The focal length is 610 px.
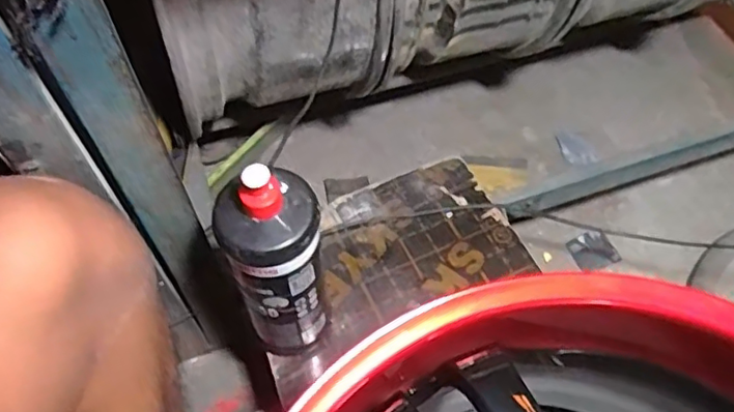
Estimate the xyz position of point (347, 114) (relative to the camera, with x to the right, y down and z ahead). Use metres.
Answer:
(-0.033, -0.158, 1.054)

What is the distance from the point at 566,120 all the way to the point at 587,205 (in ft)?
0.583

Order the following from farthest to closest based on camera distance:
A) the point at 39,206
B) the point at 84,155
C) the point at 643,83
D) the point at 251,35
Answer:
the point at 643,83, the point at 251,35, the point at 84,155, the point at 39,206

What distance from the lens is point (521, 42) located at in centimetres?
84.0

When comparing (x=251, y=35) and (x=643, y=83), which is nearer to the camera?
(x=251, y=35)

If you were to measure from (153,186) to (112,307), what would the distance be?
0.425 feet

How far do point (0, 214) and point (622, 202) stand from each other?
34.61 inches

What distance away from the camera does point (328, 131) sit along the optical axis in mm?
1051

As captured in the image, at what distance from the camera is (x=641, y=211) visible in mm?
961

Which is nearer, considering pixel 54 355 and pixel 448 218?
pixel 54 355

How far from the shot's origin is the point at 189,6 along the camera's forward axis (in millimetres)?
562

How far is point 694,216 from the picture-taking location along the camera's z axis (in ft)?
3.115

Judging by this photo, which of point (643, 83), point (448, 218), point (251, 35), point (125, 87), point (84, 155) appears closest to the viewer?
point (125, 87)

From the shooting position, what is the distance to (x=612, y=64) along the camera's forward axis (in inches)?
44.63

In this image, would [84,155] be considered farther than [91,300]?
Yes

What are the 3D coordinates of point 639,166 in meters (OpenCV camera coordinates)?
(0.364, -0.053, 0.819)

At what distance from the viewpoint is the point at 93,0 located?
0.333 meters

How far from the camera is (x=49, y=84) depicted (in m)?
0.372

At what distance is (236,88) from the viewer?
703mm

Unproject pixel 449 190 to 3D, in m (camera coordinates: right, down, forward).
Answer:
(0.102, -0.019, 0.757)

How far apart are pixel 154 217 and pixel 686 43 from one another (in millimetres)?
1046

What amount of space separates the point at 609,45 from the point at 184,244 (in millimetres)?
919

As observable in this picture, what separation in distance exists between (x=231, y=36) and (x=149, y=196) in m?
0.202
